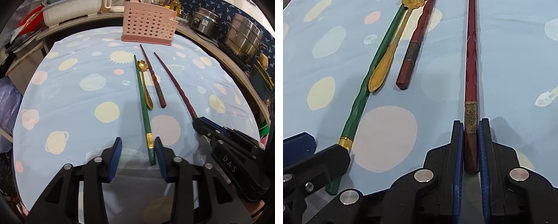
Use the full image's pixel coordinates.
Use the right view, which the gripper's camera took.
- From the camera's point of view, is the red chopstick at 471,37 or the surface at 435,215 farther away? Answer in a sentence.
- Comparing how far the surface at 435,215 and the red chopstick at 471,37 are from the camera, the farther is the red chopstick at 471,37.
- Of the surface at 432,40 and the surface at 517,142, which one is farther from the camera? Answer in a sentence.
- In terms of distance to the camera, between the surface at 517,142 and the surface at 432,40 the larger belongs to the surface at 432,40.
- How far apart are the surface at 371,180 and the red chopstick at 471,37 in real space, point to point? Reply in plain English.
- Straight-line distance, the surface at 371,180 to the red chopstick at 471,37: 0.117 metres.
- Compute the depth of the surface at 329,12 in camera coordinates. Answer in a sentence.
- From where the picture was taken, the surface at 329,12 is about 0.285 metres away.
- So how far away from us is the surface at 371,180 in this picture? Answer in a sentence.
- Looking through the camera, the surface at 371,180 is about 0.143 metres away.
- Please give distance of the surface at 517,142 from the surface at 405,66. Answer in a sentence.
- The surface at 405,66 lies at a distance from the surface at 517,142 of about 0.094 metres.
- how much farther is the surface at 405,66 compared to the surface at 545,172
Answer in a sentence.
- The distance from the camera to the surface at 405,66 exceeds that to the surface at 545,172 by 0.067 metres.
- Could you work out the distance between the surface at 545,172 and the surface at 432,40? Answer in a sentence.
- The surface at 432,40 lies at a distance from the surface at 545,172 of about 0.126 metres.
